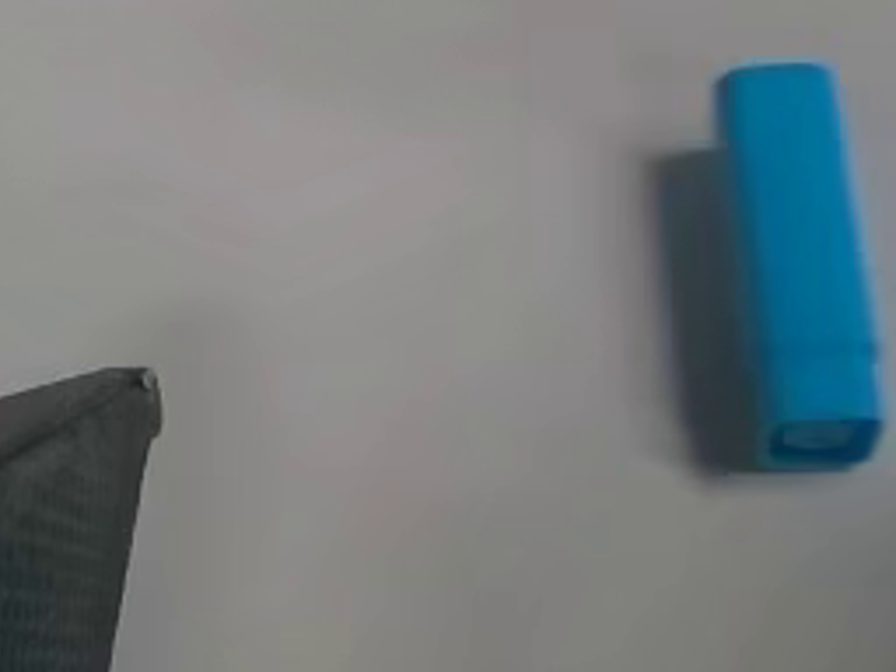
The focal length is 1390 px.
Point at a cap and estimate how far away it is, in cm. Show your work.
Location: (796, 260)
Opposite edges: (785, 65), (814, 469)
Span in pixels = √((814 − 785)² + (469 − 65)²) = 405 px
True span ≈ 3.2 cm
Depth = focal length × true span ÷ span in pixels = 1390 × 3.2 ÷ 405 = 11.0 cm
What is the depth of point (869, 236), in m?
0.11
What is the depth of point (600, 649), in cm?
9.6
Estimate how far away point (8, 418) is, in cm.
8.5
